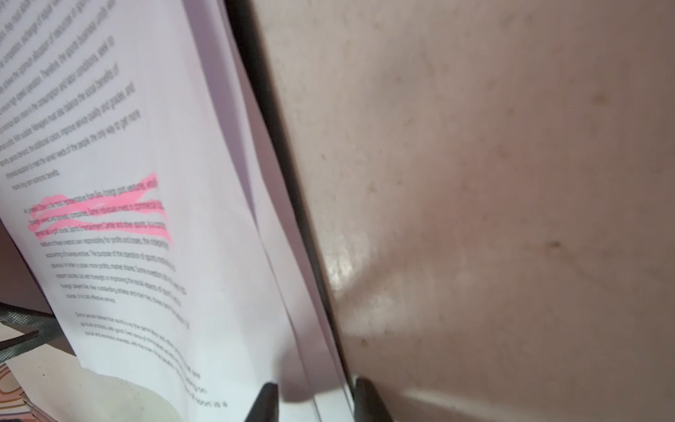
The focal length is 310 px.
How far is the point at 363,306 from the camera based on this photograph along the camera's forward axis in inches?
3.18

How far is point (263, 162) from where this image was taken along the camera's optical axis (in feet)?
0.246

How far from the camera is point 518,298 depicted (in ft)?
0.206

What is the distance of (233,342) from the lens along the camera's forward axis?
0.338ft

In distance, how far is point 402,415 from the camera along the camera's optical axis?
0.291 feet

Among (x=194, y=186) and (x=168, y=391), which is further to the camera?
(x=168, y=391)

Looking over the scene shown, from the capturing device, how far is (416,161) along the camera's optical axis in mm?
62

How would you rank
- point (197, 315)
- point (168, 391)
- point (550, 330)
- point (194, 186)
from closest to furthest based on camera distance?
point (550, 330), point (194, 186), point (197, 315), point (168, 391)

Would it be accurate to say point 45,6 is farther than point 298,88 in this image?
Yes

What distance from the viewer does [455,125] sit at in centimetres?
5.7

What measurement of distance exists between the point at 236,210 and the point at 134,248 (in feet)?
0.210

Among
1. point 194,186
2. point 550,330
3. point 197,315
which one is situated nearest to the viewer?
point 550,330

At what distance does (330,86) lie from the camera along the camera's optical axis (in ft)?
0.209

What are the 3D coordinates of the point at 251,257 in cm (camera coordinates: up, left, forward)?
(-1.2, 2.5, 8.6)

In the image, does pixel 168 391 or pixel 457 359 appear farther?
pixel 168 391

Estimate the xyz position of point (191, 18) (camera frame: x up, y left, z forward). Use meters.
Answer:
(0.040, 0.033, 0.067)

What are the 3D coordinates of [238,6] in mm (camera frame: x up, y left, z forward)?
(41, 21, 65)

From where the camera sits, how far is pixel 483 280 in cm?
6.5

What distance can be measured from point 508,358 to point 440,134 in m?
0.048

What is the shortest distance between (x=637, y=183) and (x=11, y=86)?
0.635 feet

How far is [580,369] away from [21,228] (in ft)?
0.855

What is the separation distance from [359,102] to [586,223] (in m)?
0.044

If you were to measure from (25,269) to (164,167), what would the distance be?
0.215 meters
